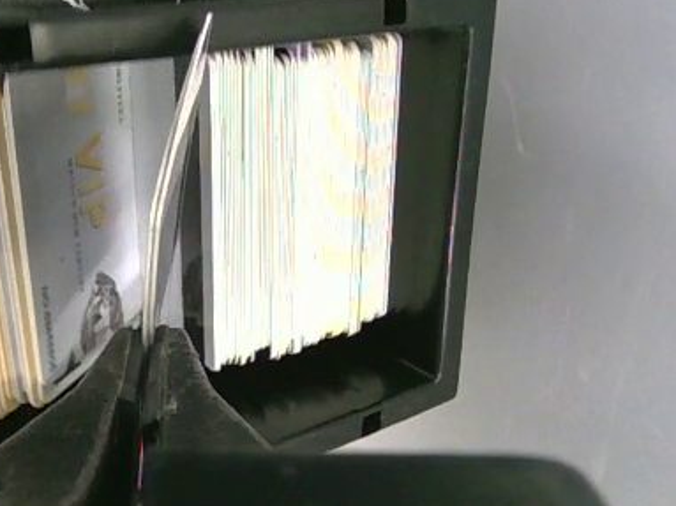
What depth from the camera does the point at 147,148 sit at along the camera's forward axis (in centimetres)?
20.1

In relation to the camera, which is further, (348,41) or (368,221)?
(368,221)

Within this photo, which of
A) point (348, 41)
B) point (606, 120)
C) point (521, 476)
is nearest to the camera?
point (521, 476)

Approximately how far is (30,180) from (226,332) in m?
0.065

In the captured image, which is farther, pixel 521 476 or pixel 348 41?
pixel 348 41

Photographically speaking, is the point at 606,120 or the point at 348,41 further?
the point at 606,120

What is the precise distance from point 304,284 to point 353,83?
0.184ft

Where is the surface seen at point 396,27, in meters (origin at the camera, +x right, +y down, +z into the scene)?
(0.013, -0.054, 0.190)

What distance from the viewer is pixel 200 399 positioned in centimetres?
9.9

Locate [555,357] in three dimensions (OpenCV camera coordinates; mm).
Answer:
(65, 32, 251)

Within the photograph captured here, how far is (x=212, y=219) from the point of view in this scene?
18.9cm

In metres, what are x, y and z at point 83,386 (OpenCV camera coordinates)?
(-0.035, 0.019, 0.103)

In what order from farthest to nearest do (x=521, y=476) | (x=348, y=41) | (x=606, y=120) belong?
1. (x=606, y=120)
2. (x=348, y=41)
3. (x=521, y=476)

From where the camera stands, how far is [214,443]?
3.36 inches

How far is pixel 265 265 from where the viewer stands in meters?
0.205

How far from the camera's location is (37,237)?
180 mm

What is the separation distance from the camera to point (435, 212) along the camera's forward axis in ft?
0.723

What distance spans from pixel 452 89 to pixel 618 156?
0.050m

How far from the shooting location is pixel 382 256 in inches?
9.13

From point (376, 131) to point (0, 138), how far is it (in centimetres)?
10.0

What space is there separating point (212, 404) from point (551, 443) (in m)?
0.185

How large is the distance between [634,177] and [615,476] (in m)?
0.088

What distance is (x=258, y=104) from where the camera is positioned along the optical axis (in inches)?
7.39
